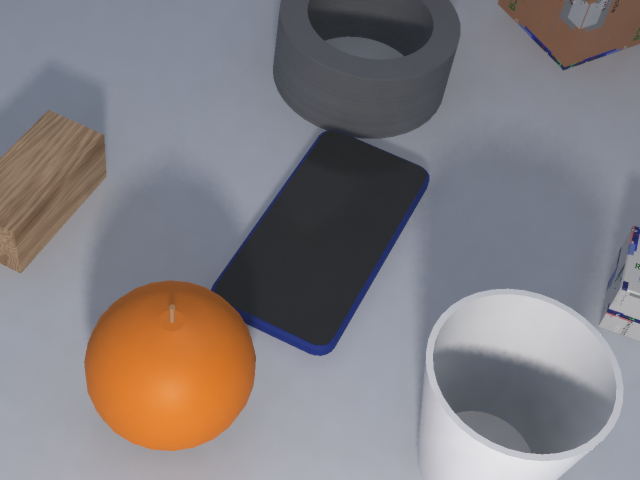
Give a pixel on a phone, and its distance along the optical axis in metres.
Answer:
(322, 242), 0.570 metres

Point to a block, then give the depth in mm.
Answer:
(45, 184), 541 mm

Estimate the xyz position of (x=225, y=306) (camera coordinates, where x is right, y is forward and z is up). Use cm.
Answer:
(-4.2, 47.3, -3.0)

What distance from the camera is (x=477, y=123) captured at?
0.655m

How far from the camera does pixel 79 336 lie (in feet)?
1.723

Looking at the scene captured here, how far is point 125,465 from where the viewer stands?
485mm

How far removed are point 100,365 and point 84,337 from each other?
0.248 feet

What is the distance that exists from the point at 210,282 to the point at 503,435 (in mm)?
168

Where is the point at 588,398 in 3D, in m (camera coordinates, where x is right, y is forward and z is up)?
(0.117, 0.464, -0.069)

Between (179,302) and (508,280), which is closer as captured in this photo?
(179,302)

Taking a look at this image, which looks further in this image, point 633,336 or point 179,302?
point 633,336

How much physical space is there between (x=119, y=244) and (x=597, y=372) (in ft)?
0.838

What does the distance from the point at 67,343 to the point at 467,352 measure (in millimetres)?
195

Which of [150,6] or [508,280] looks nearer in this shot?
[508,280]

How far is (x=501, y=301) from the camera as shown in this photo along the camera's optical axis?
469 mm

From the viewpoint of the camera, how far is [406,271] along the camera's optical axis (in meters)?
0.575

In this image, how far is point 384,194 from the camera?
598 mm

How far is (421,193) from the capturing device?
60.3 centimetres

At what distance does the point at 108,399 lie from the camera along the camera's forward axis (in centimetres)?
45.2
